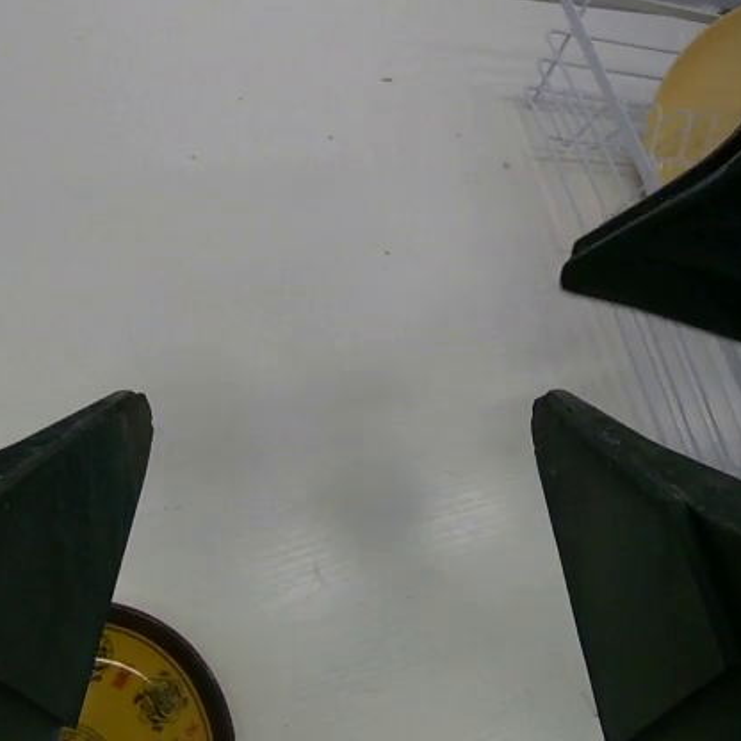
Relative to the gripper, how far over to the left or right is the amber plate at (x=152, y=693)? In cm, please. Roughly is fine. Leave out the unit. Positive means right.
-9

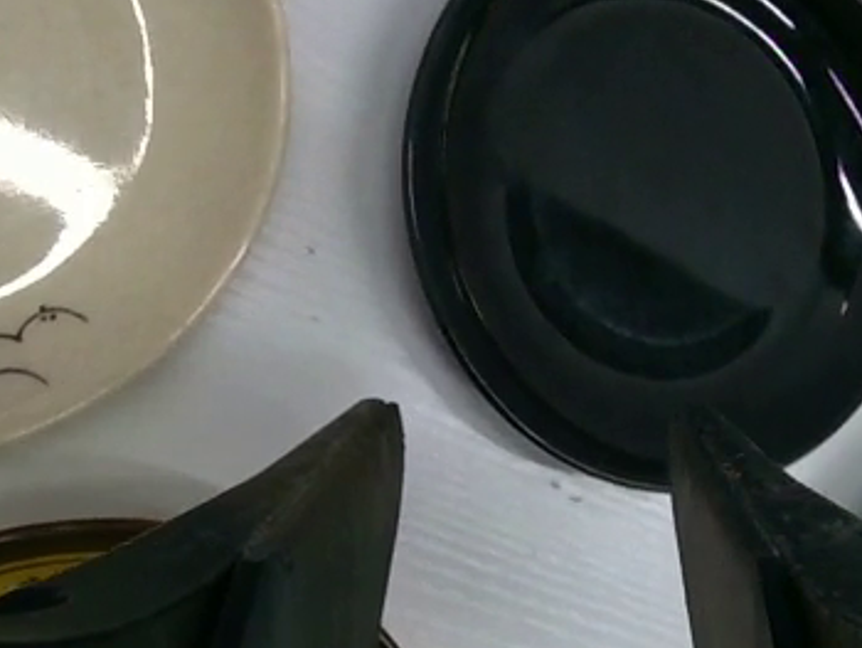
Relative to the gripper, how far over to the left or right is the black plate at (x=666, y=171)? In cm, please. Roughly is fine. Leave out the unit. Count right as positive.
3

